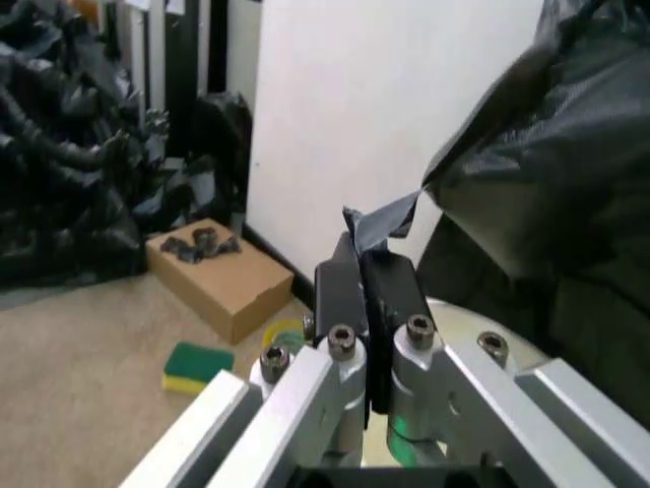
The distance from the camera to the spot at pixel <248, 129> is 102.4 cm.
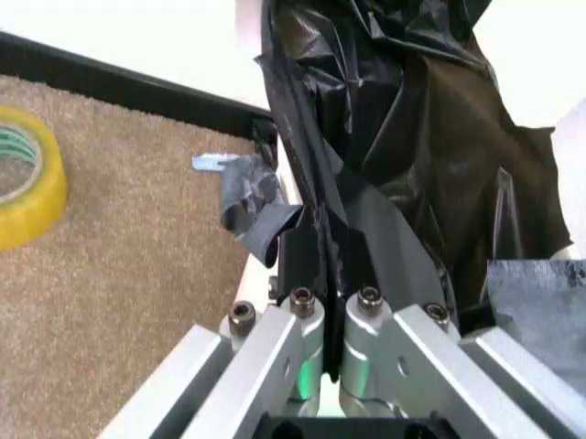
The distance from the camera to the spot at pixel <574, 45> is 46.7 cm.
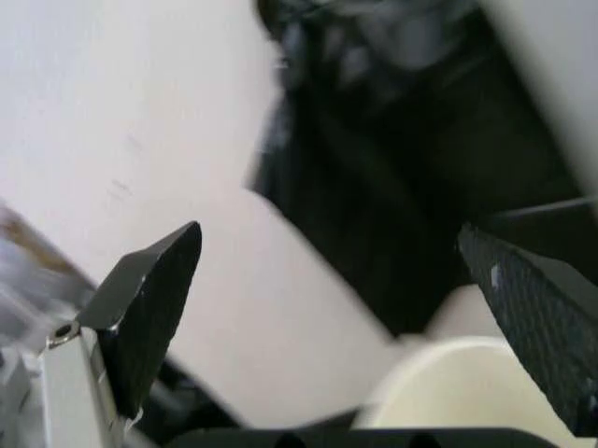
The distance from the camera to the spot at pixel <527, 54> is 28.8 cm.
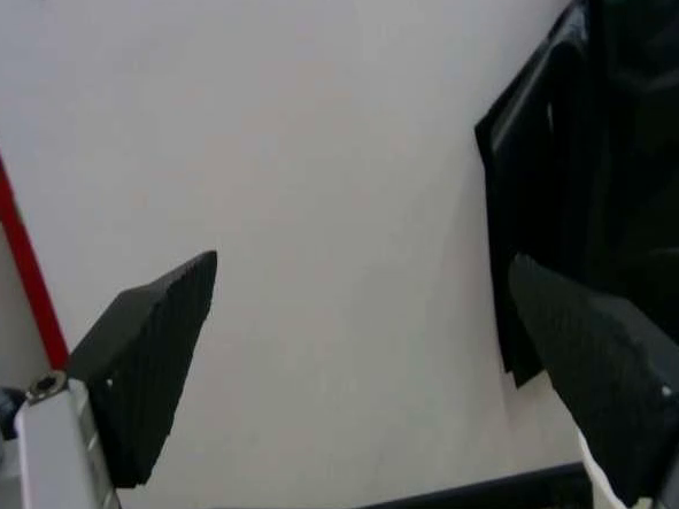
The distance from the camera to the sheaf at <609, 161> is 45.0 cm.
